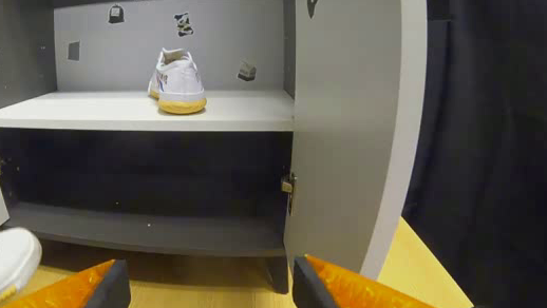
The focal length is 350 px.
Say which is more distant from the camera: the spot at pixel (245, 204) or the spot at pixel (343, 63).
the spot at pixel (245, 204)
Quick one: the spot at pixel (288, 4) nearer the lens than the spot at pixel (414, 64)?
no
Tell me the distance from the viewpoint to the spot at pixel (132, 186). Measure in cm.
61.4 centimetres
